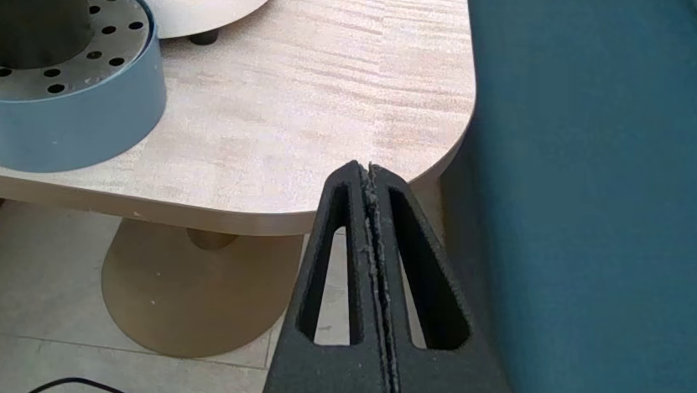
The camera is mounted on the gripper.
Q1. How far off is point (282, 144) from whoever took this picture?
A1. 309mm.

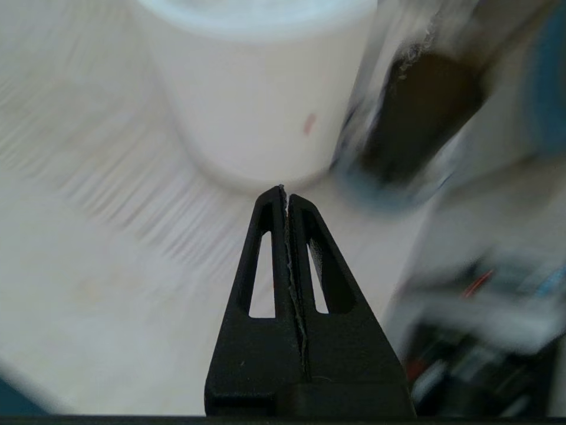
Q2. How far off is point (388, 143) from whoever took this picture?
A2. 349mm.

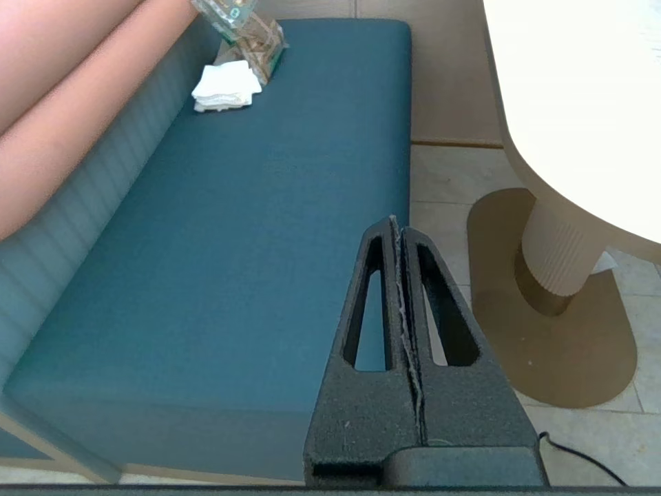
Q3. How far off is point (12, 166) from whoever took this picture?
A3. 557mm.

